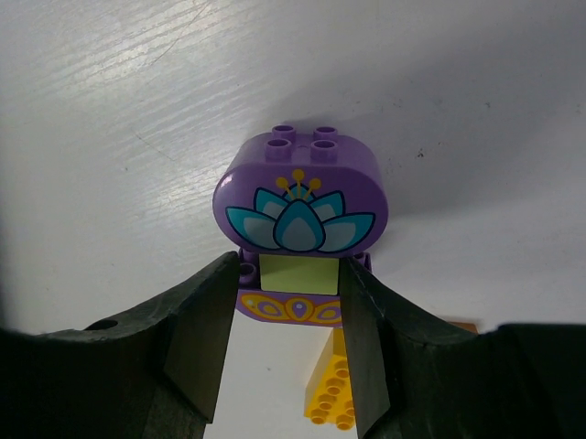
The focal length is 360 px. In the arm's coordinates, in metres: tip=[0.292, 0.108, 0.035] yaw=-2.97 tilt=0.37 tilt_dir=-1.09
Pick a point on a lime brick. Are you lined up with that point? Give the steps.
Lime brick: pixel (299, 275)
Spot straight below the gripper: (287, 262)
Error right in the picture ≈ 0.006 m
Error up in the picture ≈ -0.001 m
Picture right, in the arm's axes = (cos(yaw), sin(yaw)) = (cos(-2.97), sin(-2.97)) = (-0.985, -0.171)
Picture up, in the arm's axes = (-sin(yaw), cos(yaw)) = (0.171, -0.985)
Move = error right × picture right + error up × picture up = 0.006 × (-0.985, -0.171) + (-0.001) × (0.171, -0.985) = (-0.006, 0.000) m
New position = tip + move = (0.292, 0.108) + (-0.006, 0.000) = (0.286, 0.108) m
Length of the move = √((-0.006)² + 0.000²) = 0.006 m
Lined up (within 0.02 m)? 0.006 < 0.02, so yes
